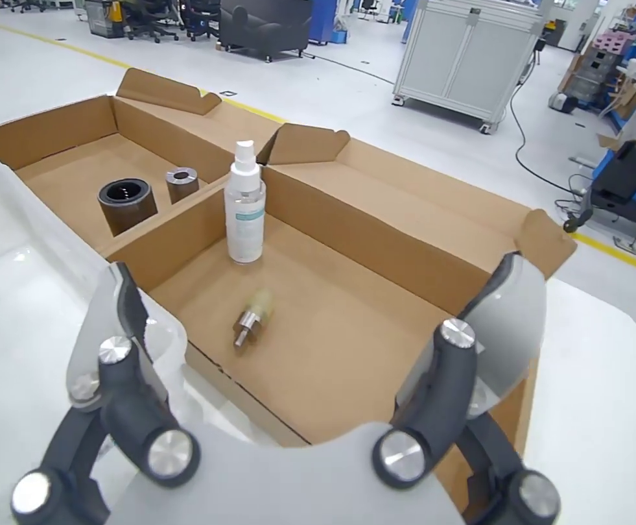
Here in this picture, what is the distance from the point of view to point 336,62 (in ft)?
12.48

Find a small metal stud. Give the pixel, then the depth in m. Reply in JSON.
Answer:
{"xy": [251, 320], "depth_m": 0.277}

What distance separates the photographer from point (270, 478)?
0.06m

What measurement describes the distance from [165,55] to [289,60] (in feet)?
4.58

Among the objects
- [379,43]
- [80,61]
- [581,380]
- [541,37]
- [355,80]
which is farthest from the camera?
[379,43]

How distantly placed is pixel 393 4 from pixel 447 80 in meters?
4.71

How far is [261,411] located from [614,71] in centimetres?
553.5

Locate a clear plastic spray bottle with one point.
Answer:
[244, 211]

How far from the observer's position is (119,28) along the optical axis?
3.14m

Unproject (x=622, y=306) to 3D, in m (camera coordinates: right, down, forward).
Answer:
(1.307, 0.194, 1.344)

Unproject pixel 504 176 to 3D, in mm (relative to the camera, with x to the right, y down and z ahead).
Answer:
(1233, -569, 2092)

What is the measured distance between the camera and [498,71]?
2458mm

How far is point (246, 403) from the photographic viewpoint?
0.23 metres

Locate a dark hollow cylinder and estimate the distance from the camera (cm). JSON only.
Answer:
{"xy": [128, 204], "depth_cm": 28.8}

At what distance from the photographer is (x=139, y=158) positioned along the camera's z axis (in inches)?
17.94

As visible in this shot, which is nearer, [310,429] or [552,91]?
[310,429]

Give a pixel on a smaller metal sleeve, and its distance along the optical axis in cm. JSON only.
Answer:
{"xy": [182, 183], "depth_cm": 34.6}

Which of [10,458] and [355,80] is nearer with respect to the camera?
[10,458]

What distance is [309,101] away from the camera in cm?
258.6

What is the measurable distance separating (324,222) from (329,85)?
10.295ft

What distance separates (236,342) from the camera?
0.27 meters
